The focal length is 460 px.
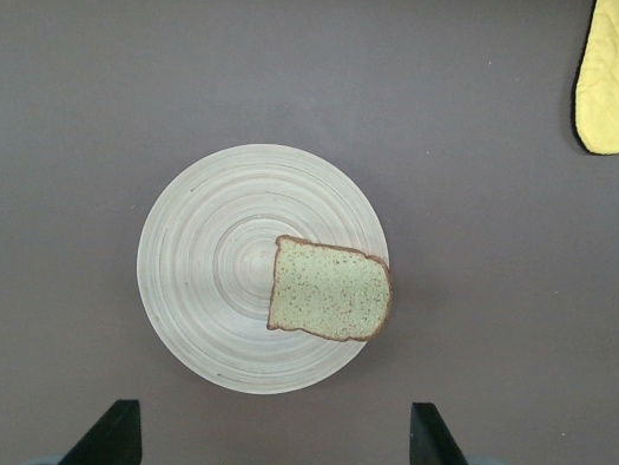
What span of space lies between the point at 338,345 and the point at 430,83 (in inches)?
13.32

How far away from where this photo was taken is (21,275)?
0.581 metres

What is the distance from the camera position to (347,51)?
1.815 ft

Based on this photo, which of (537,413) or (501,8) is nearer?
(501,8)

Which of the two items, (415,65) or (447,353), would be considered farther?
(447,353)

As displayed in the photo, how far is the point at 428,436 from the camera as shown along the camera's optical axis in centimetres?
12.6

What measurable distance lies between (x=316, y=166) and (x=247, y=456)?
395 millimetres

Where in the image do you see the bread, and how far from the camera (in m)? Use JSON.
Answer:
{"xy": [329, 292], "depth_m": 0.537}

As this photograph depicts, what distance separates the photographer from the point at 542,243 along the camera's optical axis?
576 mm

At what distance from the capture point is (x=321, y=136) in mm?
566

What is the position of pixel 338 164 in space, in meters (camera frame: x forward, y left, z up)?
(0.571, -0.036, 0.084)

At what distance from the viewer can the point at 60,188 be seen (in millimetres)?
570

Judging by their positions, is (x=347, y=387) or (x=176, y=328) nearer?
(x=176, y=328)

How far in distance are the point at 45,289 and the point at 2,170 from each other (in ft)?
0.520

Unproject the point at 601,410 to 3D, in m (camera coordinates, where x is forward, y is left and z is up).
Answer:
(0.599, -0.387, -0.235)

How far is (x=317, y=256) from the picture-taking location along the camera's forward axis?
536mm

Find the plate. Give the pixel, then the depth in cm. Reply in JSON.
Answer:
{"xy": [209, 269], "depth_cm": 56.4}

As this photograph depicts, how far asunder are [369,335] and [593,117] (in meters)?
0.374

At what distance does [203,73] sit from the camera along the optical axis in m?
0.557
